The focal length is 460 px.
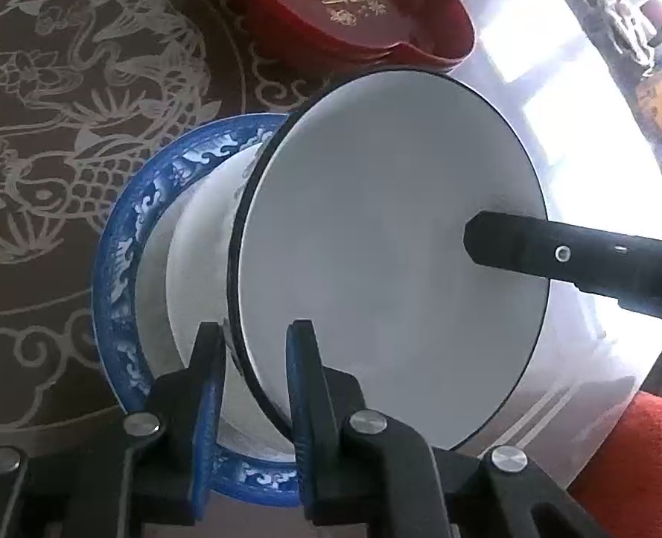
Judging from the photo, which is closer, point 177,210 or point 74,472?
point 74,472

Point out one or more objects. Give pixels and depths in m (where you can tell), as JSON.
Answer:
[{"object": "blue-and-white plate", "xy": [121, 258], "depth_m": 0.145}, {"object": "orange seat", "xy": [631, 474]}, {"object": "white bowl", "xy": [385, 258], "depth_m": 0.152}]

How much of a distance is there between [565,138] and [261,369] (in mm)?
399

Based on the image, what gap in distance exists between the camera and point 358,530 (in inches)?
8.18

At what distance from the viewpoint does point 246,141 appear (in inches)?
7.07

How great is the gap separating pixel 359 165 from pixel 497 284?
6.9cm

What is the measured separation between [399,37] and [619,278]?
0.754 feet

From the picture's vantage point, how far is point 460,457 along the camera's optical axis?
83mm

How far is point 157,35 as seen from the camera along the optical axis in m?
0.220

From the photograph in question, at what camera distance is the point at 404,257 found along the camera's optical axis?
155 millimetres

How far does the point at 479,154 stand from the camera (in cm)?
14.8

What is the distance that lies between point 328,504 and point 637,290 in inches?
3.57

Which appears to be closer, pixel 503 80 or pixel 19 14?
pixel 19 14

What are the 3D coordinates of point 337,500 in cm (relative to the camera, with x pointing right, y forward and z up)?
(0.2, 7.2, -4.0)

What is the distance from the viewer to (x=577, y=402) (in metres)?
0.308

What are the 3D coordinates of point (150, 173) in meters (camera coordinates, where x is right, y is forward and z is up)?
(-0.065, 0.154, 0.034)

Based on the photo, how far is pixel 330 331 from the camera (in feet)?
0.473

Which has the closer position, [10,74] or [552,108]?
[10,74]
